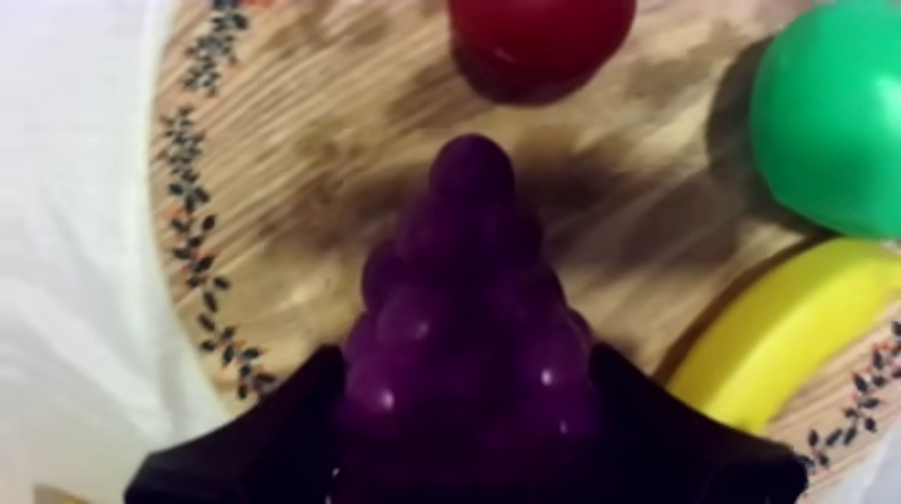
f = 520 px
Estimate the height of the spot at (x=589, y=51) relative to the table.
39 mm

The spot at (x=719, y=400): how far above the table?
41 mm

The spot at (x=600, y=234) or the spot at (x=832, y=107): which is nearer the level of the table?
The spot at (x=600, y=234)

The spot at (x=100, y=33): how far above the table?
0 mm

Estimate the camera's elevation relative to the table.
172 mm

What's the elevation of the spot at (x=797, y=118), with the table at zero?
50 mm

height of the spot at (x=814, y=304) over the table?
37 mm

